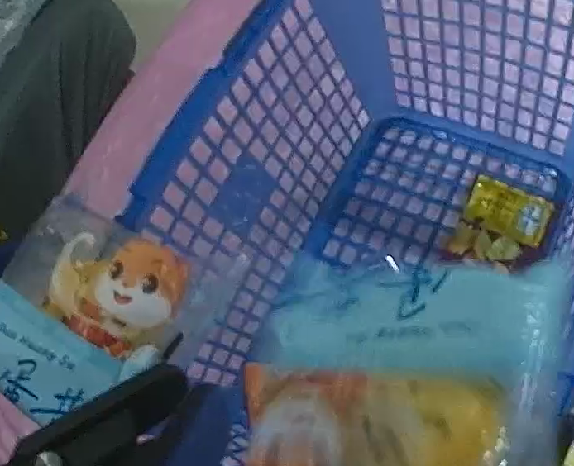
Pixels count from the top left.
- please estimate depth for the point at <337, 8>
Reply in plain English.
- The estimated depth of the point at <337, 8> from the camera is 0.243 m.
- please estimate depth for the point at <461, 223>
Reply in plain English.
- The estimated depth of the point at <461, 223> from the camera is 0.264 m.
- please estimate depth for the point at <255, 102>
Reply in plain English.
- The estimated depth of the point at <255, 102> from the camera is 0.233 m.
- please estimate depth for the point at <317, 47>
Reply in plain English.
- The estimated depth of the point at <317, 47> from the camera is 0.252 m.
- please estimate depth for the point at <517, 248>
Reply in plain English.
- The estimated depth of the point at <517, 248> from the camera is 0.246 m.
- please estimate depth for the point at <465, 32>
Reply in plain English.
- The estimated depth of the point at <465, 32> from the camera is 0.230 m.
